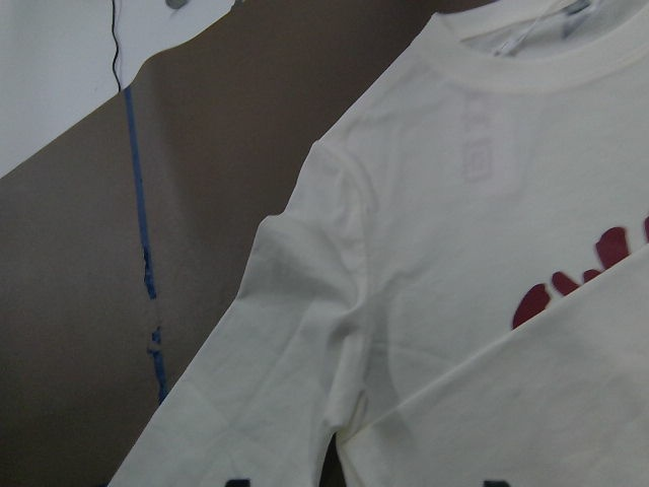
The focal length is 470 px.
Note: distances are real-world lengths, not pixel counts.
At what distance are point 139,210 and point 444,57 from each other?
0.32 metres

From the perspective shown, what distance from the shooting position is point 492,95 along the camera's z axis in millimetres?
328

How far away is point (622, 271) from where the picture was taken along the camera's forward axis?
26.5 centimetres

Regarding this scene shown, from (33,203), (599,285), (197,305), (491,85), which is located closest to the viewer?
(599,285)

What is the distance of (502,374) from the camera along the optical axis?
0.919 feet

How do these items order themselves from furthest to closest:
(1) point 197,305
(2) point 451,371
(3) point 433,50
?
(1) point 197,305 > (3) point 433,50 > (2) point 451,371

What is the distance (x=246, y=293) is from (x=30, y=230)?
0.33 m

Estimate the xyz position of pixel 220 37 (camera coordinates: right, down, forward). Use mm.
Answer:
(-107, -208, 476)

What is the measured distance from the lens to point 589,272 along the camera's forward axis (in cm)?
27.3

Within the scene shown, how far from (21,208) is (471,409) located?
55.6cm

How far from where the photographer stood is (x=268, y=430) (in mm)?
343

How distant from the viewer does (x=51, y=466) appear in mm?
438

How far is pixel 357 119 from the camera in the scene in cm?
37.5

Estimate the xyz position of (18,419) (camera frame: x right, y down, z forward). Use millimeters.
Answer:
(-313, 181, 475)

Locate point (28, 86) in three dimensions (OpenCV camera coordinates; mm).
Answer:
(-537, -281, 844)

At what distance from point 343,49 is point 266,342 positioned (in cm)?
25.2

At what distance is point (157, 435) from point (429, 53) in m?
0.38

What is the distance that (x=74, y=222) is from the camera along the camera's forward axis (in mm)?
512

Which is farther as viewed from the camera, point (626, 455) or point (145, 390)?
point (145, 390)

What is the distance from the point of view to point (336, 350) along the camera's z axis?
33.4 centimetres

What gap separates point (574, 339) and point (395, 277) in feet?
0.38

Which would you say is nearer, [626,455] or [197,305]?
[626,455]

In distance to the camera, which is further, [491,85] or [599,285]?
[491,85]
